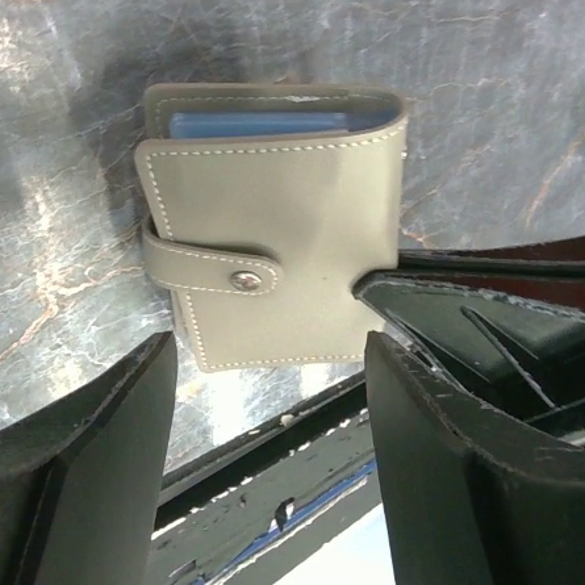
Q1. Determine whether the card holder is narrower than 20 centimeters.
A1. yes

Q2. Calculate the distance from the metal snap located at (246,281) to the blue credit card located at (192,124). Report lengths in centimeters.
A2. about 5.4 centimeters

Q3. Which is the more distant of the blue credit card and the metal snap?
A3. the metal snap

